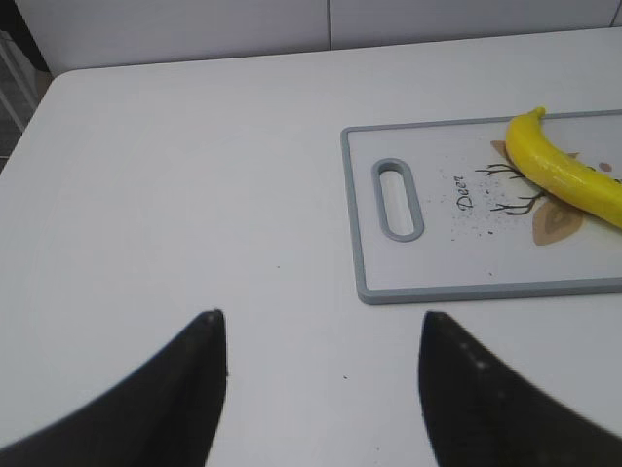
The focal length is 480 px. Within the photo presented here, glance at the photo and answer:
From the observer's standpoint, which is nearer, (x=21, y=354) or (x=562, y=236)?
(x=21, y=354)

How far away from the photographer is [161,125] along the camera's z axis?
58.6 cm

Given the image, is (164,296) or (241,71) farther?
(241,71)

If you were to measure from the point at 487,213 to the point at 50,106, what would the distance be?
0.555 metres

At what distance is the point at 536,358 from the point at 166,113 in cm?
48.9

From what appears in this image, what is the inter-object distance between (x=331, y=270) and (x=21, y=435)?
10.44 inches

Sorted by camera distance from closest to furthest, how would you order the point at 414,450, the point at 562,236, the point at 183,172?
the point at 414,450
the point at 562,236
the point at 183,172

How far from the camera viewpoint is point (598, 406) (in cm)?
34.2

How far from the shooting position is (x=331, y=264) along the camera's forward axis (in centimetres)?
43.4

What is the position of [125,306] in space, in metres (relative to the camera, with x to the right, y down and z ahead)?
(-0.161, 0.063, 0.420)

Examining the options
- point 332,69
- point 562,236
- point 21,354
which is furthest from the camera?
point 332,69

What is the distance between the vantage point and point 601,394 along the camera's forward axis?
0.347 metres

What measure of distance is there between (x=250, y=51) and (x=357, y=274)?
0.411 m

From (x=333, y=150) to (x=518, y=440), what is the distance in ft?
1.575

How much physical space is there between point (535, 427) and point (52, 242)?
49.2 cm

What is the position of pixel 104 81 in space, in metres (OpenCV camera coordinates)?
(-0.283, -0.209, 0.659)

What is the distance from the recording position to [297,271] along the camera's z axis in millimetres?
432

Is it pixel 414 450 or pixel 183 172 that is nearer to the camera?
pixel 414 450

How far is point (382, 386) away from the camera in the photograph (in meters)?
0.360

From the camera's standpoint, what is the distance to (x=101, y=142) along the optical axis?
570 millimetres

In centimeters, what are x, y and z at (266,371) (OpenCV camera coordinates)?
(-3.4, 10.7, 37.3)

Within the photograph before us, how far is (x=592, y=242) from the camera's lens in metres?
0.427

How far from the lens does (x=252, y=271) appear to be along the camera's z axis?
0.435m
